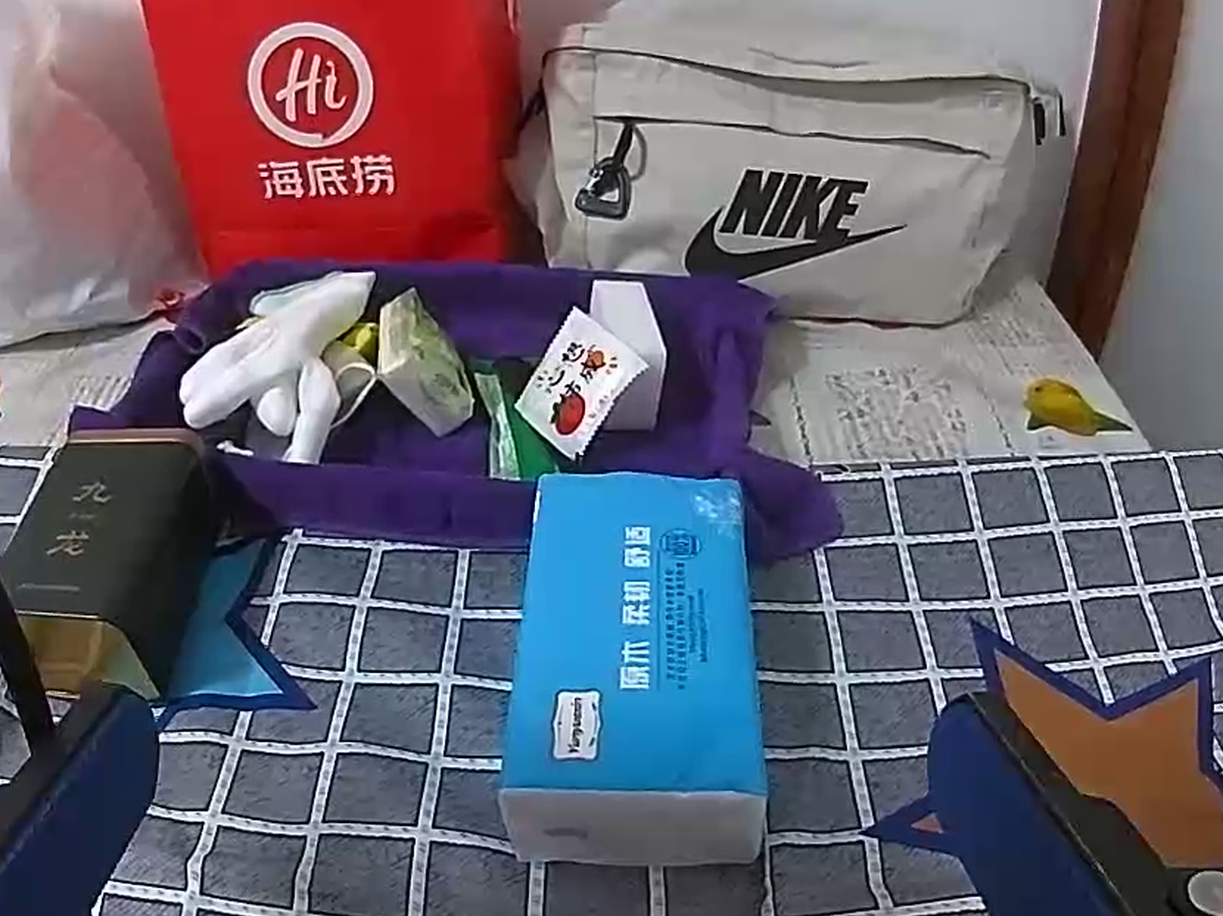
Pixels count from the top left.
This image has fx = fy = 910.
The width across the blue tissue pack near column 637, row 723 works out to 85 mm.
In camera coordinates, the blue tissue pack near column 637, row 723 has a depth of 289 mm.
